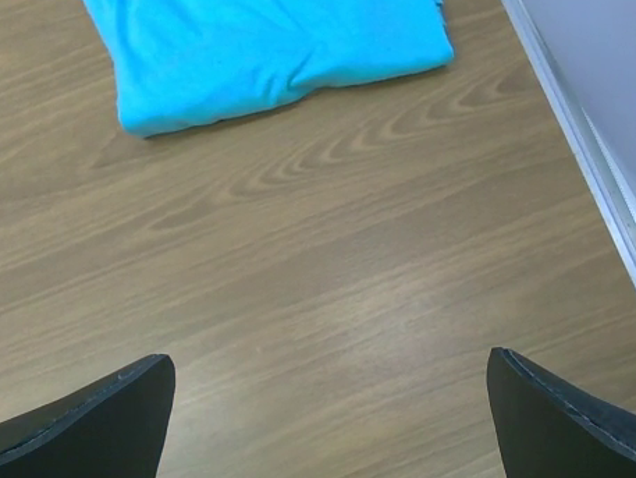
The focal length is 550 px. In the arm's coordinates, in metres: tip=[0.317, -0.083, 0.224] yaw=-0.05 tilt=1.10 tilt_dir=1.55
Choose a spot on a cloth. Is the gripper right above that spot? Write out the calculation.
Cloth: at (213, 39)
Going straight down, the gripper lands at: (357, 399)
Error right in the picture ~ -0.090 m
Error up in the picture ~ 0.231 m
Picture right, in the arm's axes = (cos(yaw), sin(yaw)) = (cos(-0.05), sin(-0.05)) = (0.999, -0.050)
Picture up, in the arm's axes = (-sin(yaw), cos(yaw)) = (0.050, 0.999)
Move = error right * picture right + error up * picture up = -0.090 * (0.999, -0.050) + 0.231 * (0.050, 0.999) = (-0.078, 0.235) m
Target = tip + move = (0.317, -0.083) + (-0.078, 0.235) = (0.239, 0.152) m
Distance to move = sqrt((-0.078)**2 + 0.235**2) = 0.248 m
Lined up (within 0.02 m)? 0.248 >= 0.02, so no
